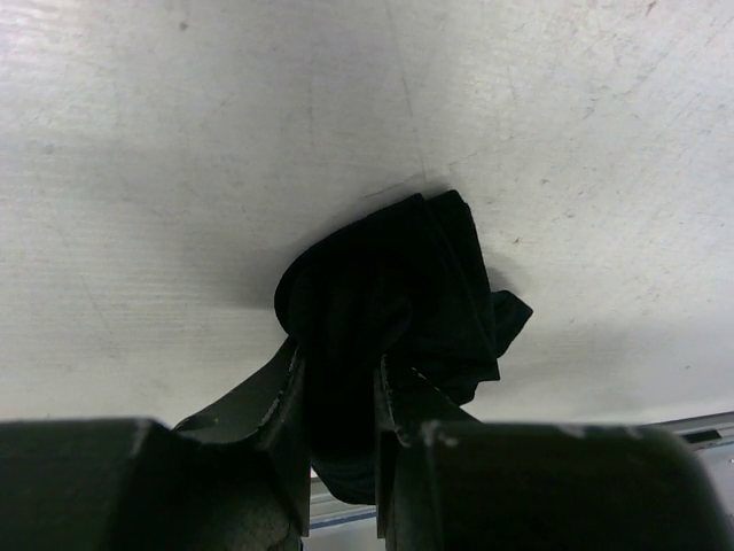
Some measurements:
**Question:** right shift needed to reach the cloth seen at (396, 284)? (Y/N)
**Answer:** Y

